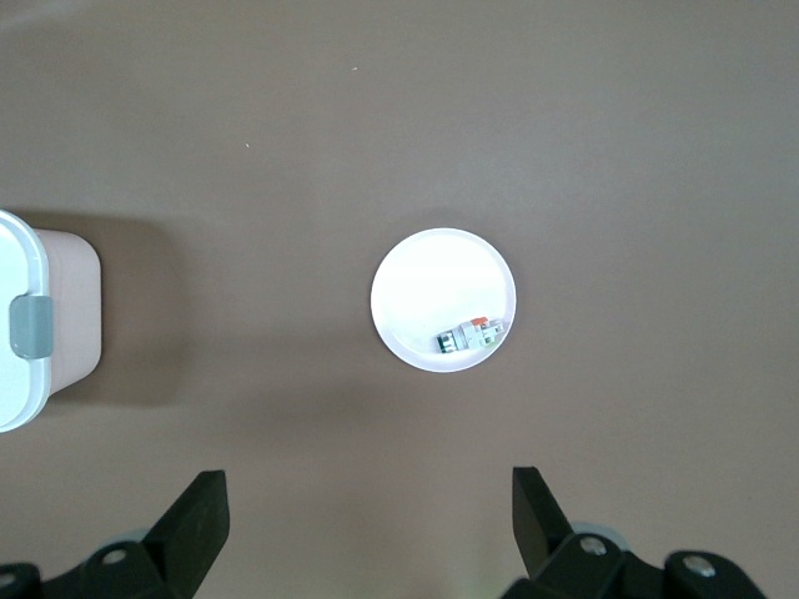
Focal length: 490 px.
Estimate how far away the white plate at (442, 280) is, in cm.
62.7
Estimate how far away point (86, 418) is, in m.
0.661
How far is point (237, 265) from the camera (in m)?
0.635
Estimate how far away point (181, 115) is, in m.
0.616
